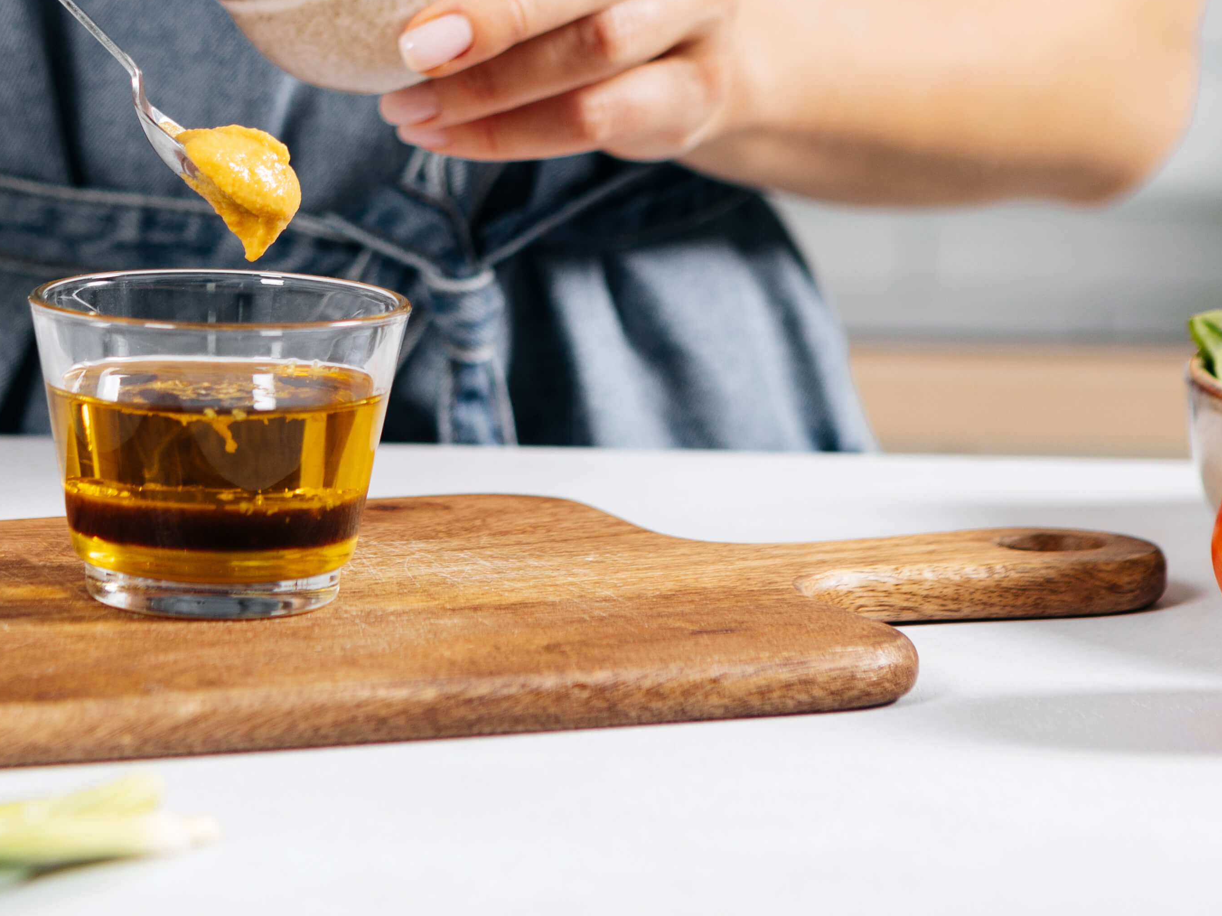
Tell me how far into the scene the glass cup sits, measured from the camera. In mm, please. about 807 millimetres
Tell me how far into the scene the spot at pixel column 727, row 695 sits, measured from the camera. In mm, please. about 772 millimetres
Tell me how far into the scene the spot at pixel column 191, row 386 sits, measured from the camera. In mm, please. about 818 millimetres
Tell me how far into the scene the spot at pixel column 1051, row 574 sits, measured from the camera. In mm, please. about 860 millimetres
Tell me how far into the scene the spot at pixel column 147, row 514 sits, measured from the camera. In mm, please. about 808 millimetres
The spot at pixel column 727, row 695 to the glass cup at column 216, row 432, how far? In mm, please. about 117 millimetres
